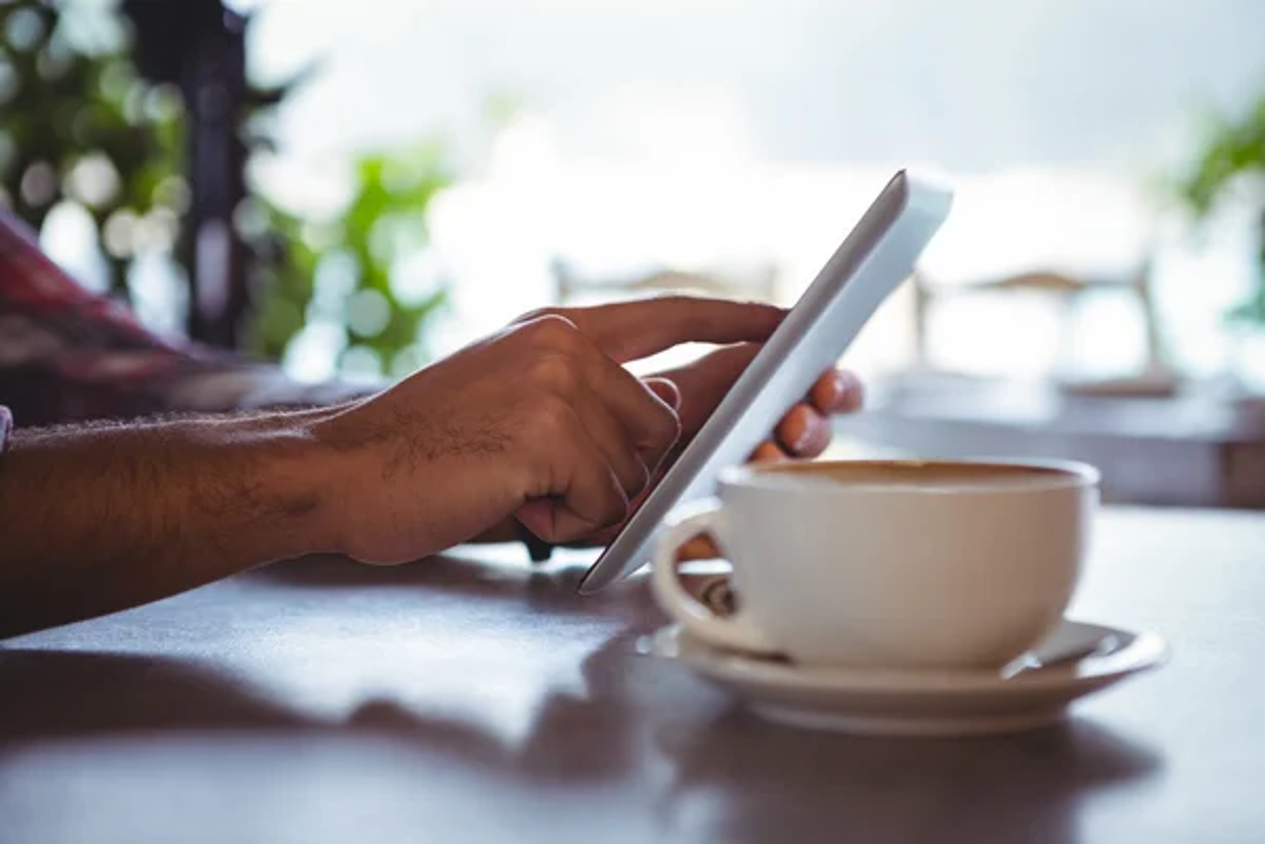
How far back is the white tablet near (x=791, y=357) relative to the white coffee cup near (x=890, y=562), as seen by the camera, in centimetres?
Roughly 17.1 centimeters.
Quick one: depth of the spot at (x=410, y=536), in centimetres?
I'd say 86.9 centimeters.
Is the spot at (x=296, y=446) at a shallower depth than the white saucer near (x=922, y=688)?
no
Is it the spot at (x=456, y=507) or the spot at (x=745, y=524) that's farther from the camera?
It's the spot at (x=456, y=507).
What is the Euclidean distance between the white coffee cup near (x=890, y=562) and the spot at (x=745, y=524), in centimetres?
~4.8 centimeters
